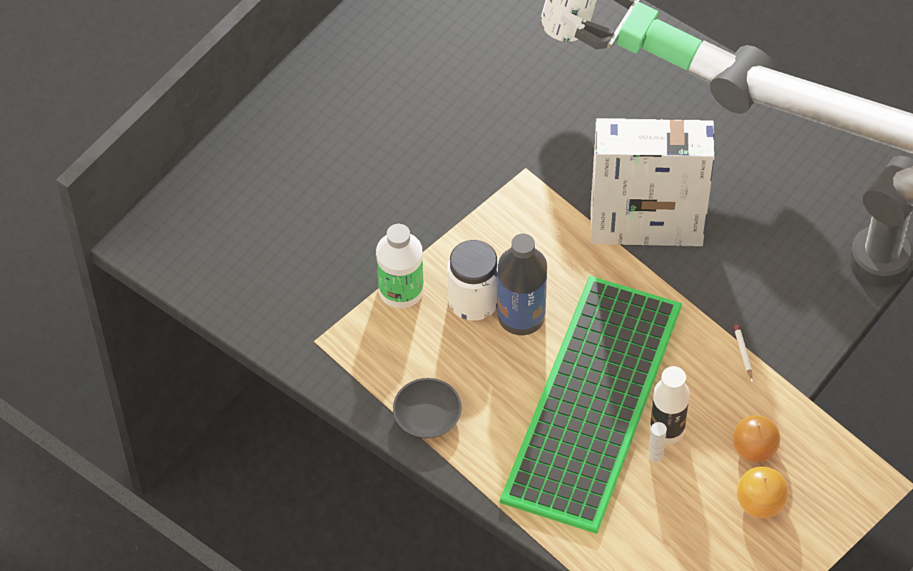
Q1. Tell me if the bowl at (427, 407) is beyond 4.5m from the camera.
A1. No.

Q2. Find the depth of point (819, 265). (Unit: meters)
A2. 3.35

Q3. depth of the keyboard at (591, 405)
(Unit: meters)
A3. 3.22

Q4. What depth would a depth sensor at the camera report for the cylinder at (657, 442)? (Unit: meters)
A4. 3.14

Q5. How far back from the lens is the bottle at (522, 287)? (Unit: meters)
A5. 3.19

Q6. i need the depth for point (909, 386)
(Unit: meters)
A6. 4.04

